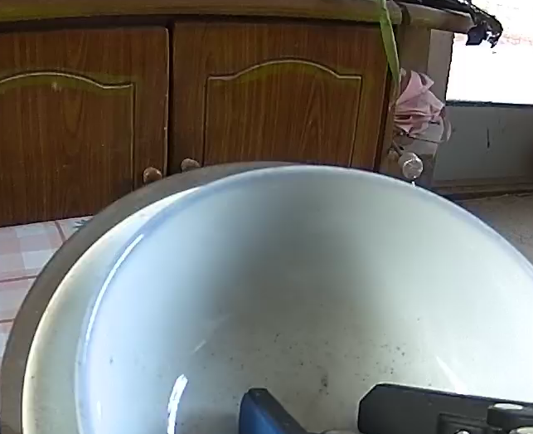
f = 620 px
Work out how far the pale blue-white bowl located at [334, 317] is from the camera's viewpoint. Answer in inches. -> 7 inches
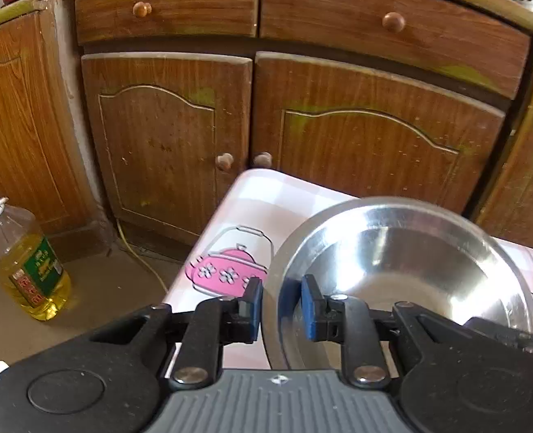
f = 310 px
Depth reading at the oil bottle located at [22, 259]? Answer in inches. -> 19 inches
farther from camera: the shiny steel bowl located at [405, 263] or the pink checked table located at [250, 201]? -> The pink checked table
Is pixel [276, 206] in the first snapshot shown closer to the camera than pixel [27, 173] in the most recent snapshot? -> Yes
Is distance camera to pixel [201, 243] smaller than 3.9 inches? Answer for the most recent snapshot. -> No
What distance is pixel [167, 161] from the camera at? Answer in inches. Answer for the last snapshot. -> 21 inches
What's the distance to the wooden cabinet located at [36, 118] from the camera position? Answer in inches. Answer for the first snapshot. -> 30 inches
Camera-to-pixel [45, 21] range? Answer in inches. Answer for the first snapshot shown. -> 28 inches
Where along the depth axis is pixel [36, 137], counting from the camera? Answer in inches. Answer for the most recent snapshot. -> 20 inches
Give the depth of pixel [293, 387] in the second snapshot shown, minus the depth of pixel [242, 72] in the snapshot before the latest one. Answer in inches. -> -32 inches
